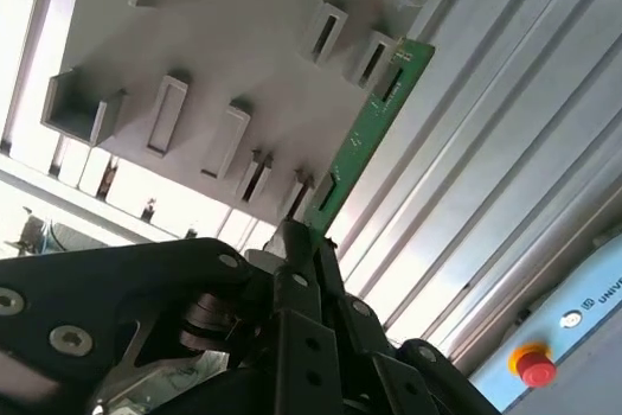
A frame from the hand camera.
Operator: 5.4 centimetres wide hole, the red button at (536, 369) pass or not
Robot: yes
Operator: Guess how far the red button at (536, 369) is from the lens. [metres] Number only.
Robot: 0.389
